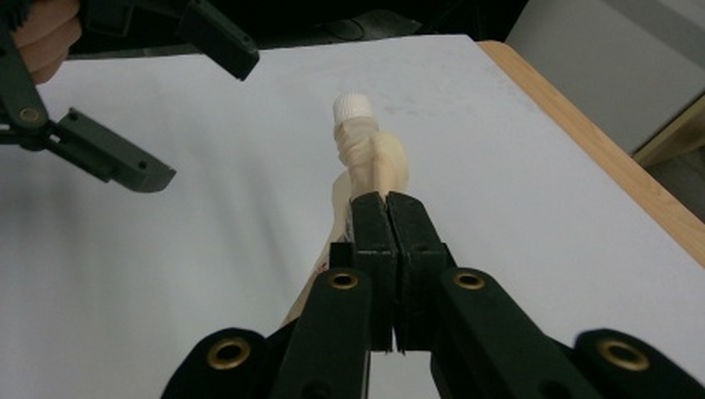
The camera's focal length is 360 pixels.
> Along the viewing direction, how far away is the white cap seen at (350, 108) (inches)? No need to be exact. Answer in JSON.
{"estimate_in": 5}
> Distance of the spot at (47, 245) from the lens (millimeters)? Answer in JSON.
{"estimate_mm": 229}
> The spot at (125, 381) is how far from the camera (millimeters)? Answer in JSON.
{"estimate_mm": 192}
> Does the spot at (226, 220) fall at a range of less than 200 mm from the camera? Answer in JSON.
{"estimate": false}
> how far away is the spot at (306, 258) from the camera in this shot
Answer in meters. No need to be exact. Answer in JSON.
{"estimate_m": 0.25}
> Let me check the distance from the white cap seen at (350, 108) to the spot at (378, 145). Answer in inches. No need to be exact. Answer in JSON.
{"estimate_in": 1}
